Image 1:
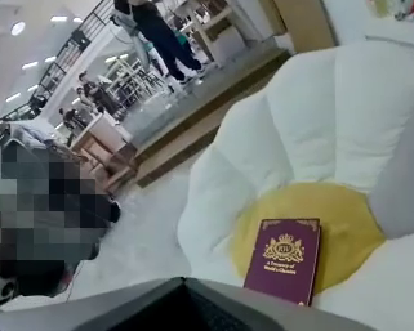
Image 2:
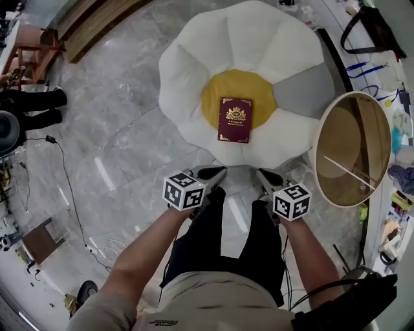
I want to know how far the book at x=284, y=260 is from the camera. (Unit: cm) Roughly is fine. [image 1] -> Looking through the camera, the book at x=284, y=260 is about 39 cm away.
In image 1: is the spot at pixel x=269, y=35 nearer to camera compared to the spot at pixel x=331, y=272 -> no
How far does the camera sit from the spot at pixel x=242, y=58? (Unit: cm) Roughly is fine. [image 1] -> The estimated depth of the spot at pixel x=242, y=58 from the camera is 195 cm.
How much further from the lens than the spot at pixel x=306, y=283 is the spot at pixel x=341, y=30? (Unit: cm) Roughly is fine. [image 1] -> Depth-wise, the spot at pixel x=341, y=30 exceeds the spot at pixel x=306, y=283 by 60 cm.
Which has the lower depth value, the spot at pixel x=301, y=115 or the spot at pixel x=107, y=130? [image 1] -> In the depth comparison of the spot at pixel x=301, y=115 and the spot at pixel x=107, y=130, the closer one is the spot at pixel x=301, y=115.
